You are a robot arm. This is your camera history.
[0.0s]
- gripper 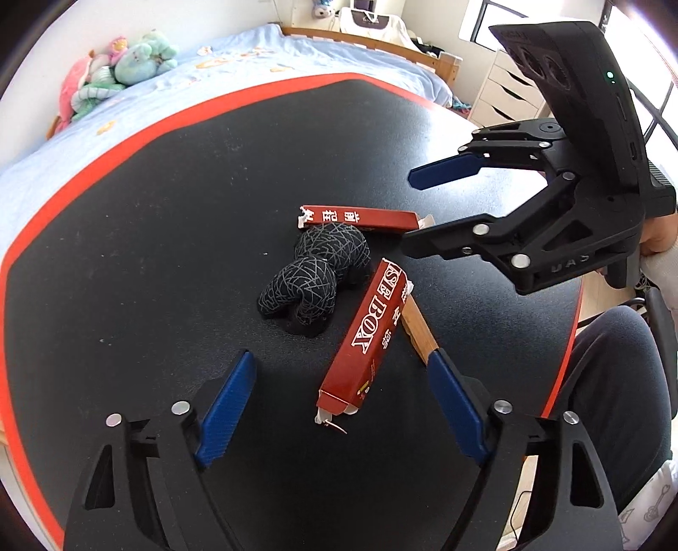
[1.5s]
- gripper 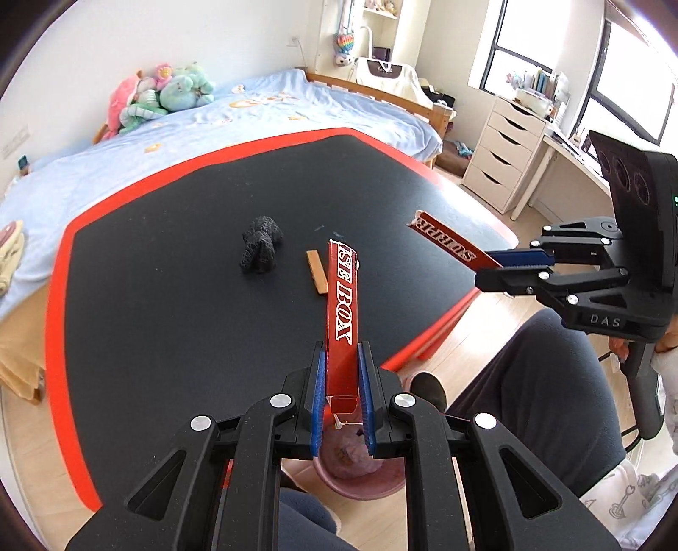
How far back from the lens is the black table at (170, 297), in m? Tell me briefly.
I'd say 0.238 metres.

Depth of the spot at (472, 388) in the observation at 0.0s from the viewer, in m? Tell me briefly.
I'd estimate 0.082 metres.

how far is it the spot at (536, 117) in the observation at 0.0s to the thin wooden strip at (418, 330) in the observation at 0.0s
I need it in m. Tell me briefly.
It comes to 1.469 metres.

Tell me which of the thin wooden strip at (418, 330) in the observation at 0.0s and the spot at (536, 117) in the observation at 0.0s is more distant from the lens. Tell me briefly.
The spot at (536, 117) in the observation at 0.0s, I'd say.

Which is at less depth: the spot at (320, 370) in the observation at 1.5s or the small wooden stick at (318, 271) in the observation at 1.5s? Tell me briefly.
Closer: the spot at (320, 370) in the observation at 1.5s

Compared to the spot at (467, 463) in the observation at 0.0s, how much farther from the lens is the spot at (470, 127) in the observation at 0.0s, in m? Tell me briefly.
It's 0.209 metres deeper.

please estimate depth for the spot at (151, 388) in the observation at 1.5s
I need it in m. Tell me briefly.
About 0.178 metres from the camera.

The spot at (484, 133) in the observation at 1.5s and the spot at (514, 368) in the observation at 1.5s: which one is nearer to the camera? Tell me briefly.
Pretty sure it's the spot at (514, 368) in the observation at 1.5s.

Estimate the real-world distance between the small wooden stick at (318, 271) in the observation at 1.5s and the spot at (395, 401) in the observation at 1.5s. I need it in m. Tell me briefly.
About 0.211 metres, straight-line.

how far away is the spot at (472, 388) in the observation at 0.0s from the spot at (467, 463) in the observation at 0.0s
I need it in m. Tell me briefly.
Just about 0.071 metres.

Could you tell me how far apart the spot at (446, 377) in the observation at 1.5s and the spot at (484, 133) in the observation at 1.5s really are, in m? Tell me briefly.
About 1.362 metres.

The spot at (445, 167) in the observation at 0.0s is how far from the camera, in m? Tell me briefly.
It's 0.164 metres away.

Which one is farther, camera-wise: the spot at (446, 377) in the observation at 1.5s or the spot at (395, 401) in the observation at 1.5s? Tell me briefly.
The spot at (446, 377) in the observation at 1.5s.

